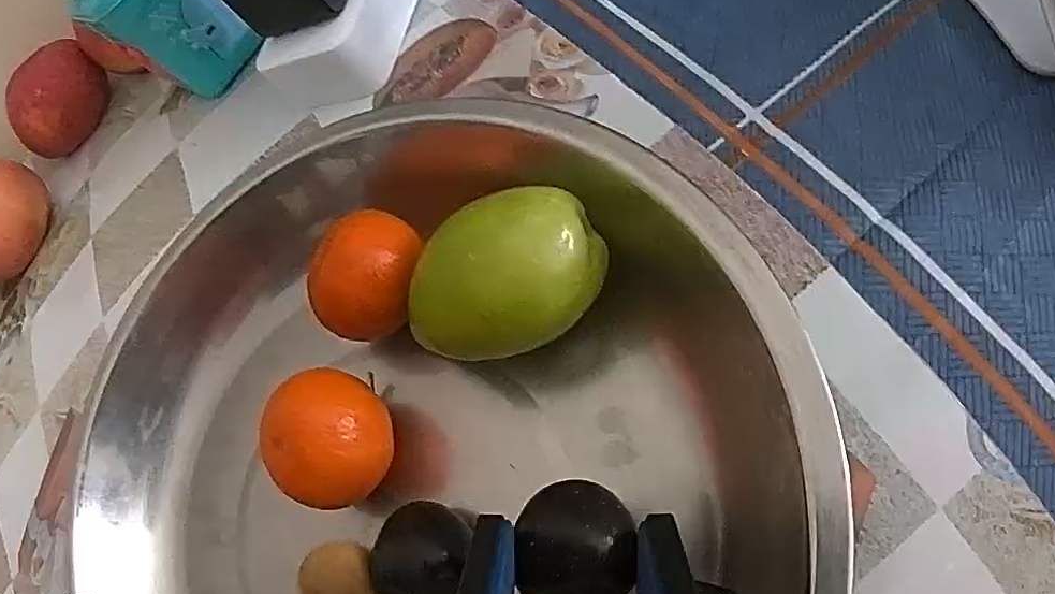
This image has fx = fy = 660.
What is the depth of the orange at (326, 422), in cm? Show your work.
Real size ≈ 3.5 cm
Edge pixels: (326, 367), (326, 508)
Size in pixels = 508 - 367 = 141 px
Distance = focal length * real size / size in pixels = 660 * 3.5 / 141 = 16.4 cm
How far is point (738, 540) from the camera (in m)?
0.137
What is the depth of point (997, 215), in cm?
14.3
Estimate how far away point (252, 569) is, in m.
0.182
